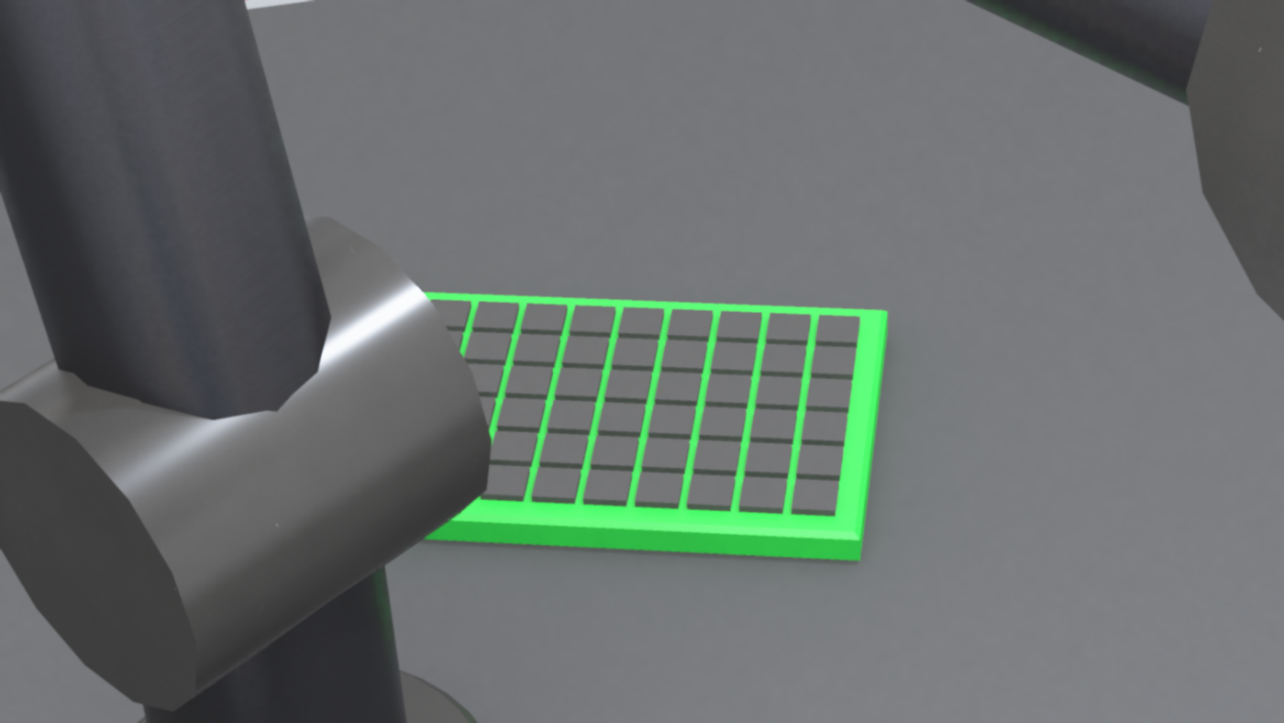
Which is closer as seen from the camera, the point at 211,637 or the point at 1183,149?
the point at 211,637

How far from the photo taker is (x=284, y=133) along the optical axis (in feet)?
4.827

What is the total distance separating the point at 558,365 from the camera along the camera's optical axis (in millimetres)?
1321

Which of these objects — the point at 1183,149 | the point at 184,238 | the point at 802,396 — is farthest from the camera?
the point at 1183,149

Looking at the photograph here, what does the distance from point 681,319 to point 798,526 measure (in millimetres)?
124

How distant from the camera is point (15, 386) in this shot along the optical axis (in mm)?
996

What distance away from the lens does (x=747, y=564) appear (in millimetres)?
1251

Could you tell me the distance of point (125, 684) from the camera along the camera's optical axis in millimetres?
1026

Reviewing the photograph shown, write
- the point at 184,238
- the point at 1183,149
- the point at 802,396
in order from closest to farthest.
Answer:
the point at 184,238 < the point at 802,396 < the point at 1183,149

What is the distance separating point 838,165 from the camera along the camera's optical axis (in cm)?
143.2

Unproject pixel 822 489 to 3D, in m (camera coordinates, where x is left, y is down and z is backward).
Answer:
(-0.065, 0.046, -1.254)

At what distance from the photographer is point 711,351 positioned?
1.322m

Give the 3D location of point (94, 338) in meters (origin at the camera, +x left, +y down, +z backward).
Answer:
(0.153, -0.007, -0.968)

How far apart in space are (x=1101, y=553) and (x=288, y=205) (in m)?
0.394

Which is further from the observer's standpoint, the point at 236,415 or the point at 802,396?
the point at 802,396

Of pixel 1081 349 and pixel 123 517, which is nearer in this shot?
pixel 123 517

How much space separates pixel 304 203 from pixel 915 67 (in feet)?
0.881

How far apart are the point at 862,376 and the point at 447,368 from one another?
32.3 cm

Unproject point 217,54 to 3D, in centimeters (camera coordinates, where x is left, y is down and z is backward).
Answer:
(11.5, -8.3, -93.7)

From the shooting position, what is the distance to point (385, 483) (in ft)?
3.303

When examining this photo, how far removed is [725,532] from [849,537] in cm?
4.5

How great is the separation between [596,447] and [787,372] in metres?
0.081

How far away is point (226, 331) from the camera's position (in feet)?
3.172
